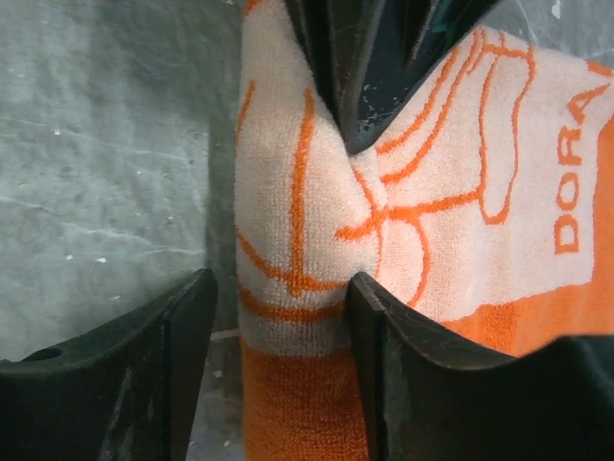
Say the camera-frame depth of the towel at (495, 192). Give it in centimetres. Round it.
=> roughly 21 cm
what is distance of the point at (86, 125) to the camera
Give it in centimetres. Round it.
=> roughly 13 cm
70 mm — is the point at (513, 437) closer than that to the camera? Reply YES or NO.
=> YES
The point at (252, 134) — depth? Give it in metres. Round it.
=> roughly 0.14 m
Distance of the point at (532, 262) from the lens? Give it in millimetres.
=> roughly 233 mm
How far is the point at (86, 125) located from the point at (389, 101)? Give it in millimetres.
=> roughly 98 mm
